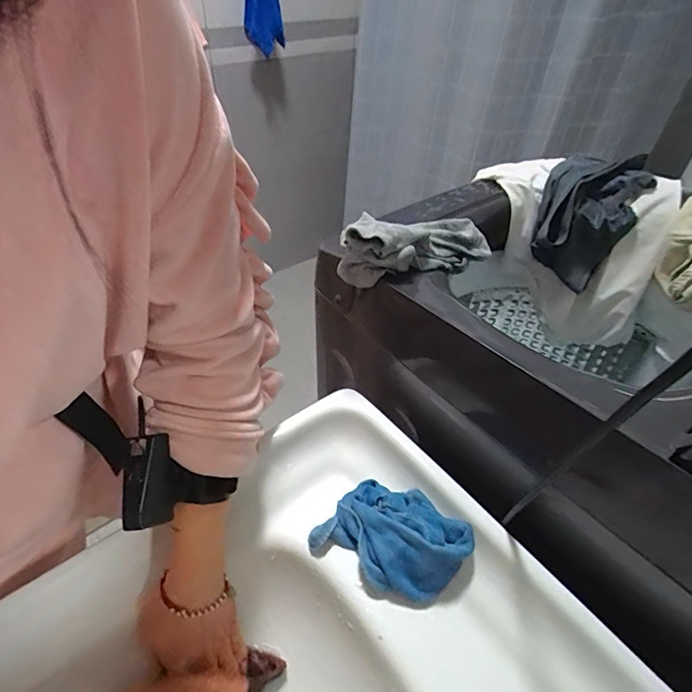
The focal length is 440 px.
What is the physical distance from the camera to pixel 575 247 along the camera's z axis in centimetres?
69.1

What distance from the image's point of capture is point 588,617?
0.365m

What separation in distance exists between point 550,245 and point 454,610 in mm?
534

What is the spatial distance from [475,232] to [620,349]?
1.452 feet

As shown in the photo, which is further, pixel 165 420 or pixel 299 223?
pixel 299 223

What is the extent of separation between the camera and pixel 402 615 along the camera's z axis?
0.398 meters

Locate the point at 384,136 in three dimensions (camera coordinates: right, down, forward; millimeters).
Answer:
(125, -680, 1422)

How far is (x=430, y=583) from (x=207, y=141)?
1.301 feet

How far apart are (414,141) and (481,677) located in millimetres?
1378

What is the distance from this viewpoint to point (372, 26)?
123.7 cm

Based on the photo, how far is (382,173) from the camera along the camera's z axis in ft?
4.867

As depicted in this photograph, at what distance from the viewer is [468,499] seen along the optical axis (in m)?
0.434

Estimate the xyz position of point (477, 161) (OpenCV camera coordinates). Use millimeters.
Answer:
(388, -545, 1293)

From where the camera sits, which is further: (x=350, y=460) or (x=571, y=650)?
(x=350, y=460)

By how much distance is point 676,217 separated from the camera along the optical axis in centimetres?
64.4

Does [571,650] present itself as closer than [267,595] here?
Yes

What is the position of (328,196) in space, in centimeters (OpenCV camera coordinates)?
(-7.3, -63.8, 186.8)

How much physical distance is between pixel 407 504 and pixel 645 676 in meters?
0.220

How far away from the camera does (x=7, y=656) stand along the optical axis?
37.1 cm

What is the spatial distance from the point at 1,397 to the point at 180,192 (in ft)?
0.498

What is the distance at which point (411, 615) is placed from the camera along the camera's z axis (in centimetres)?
39.9

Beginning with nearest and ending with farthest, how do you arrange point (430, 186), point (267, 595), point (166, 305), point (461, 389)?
point (166, 305)
point (267, 595)
point (461, 389)
point (430, 186)

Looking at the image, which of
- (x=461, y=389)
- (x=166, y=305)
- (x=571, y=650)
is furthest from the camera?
(x=461, y=389)
